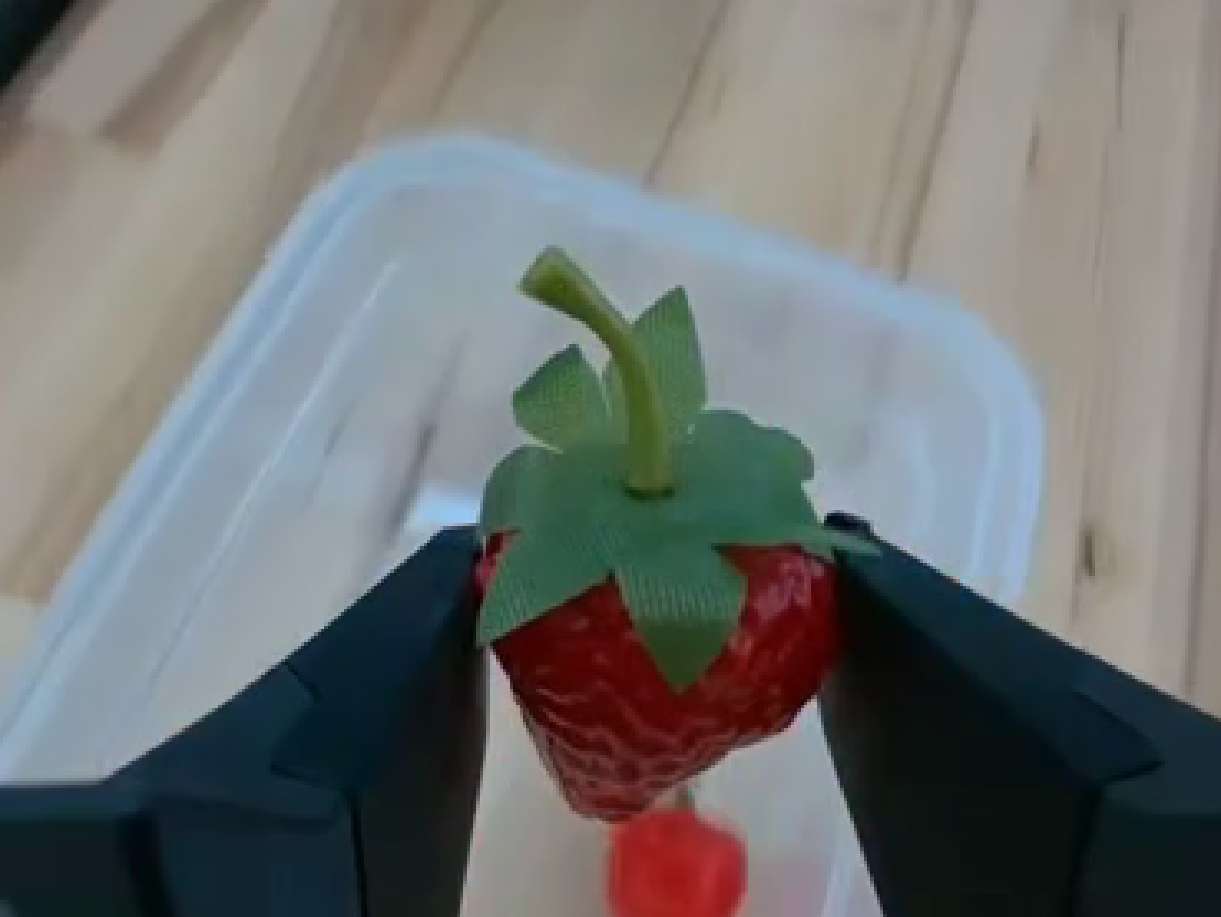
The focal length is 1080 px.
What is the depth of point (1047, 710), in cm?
6.6
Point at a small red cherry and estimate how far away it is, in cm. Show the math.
Position in the image: (679, 862)
Edge pixels: (610, 880), (746, 880)
Size in the image = 746 - 610 = 136 px
Physical size ≈ 2.5 cm
Distance from the camera = focal length · physical size / size in the image = 1080 · 2.5 / 136 = 19.9 cm
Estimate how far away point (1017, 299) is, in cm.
27.3
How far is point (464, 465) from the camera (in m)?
0.24
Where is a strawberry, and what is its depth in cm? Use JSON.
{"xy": [656, 577], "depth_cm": 8.6}
